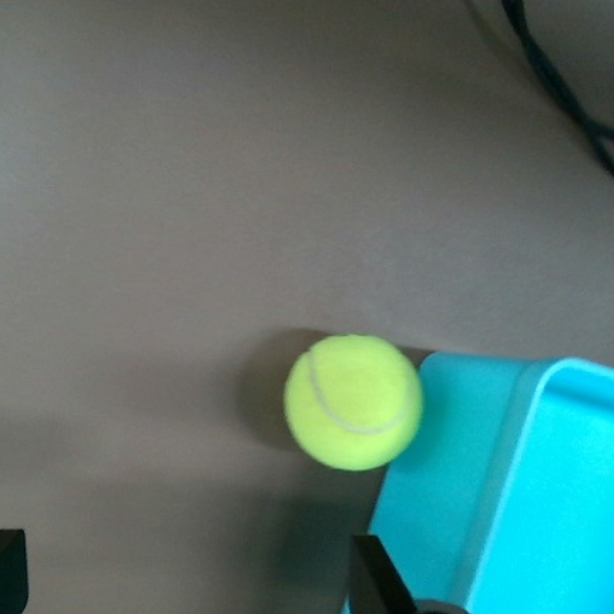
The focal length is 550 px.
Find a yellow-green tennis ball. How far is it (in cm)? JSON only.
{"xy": [354, 388], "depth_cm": 25.4}
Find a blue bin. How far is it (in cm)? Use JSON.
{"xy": [527, 512], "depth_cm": 34.3}
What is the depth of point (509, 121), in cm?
30.6
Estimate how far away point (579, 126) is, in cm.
31.5
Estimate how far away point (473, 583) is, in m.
0.224
